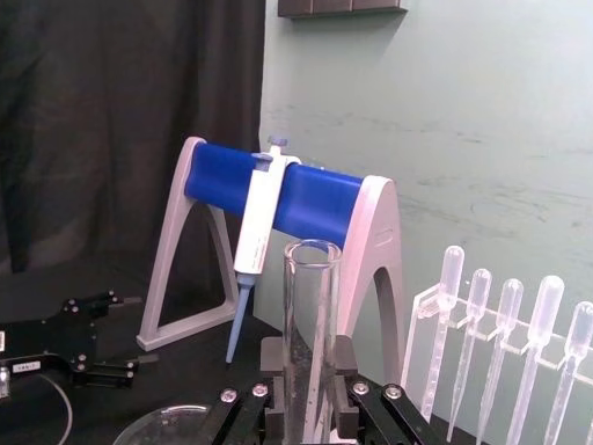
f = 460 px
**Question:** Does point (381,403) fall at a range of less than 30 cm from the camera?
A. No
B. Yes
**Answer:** B.

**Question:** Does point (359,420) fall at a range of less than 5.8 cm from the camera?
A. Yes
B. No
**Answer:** B.

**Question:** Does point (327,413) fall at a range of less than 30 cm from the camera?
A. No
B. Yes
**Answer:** B.

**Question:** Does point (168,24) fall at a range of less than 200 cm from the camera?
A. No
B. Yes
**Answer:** B.

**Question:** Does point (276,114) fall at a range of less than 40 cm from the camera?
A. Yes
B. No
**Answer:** B.

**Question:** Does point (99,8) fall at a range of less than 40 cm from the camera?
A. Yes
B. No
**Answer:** B.

